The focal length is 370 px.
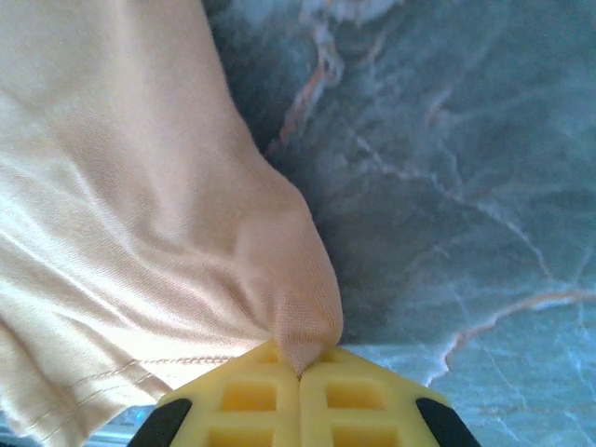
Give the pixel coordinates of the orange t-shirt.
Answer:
(139,214)

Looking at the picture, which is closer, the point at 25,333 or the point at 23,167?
the point at 23,167

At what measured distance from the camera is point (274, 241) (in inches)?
2.77

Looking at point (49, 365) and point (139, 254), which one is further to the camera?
point (49, 365)

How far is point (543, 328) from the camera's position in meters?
0.077

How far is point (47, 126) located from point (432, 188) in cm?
7.1

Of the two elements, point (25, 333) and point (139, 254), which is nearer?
point (139, 254)

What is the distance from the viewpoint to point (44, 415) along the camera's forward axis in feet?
0.479

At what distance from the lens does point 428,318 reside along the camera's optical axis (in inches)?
3.27

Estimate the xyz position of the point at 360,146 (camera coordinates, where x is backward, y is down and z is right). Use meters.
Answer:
(-0.059, -0.012, 0.009)

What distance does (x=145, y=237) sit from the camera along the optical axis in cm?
7.8

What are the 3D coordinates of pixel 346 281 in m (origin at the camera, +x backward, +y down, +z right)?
(-0.080, 0.014, 0.010)

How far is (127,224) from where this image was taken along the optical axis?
0.078 metres

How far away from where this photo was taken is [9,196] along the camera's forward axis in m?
0.080

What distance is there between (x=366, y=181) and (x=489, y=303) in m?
0.039

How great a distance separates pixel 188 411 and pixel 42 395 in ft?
0.401

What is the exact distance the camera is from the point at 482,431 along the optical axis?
114mm

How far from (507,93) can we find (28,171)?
3.49 inches
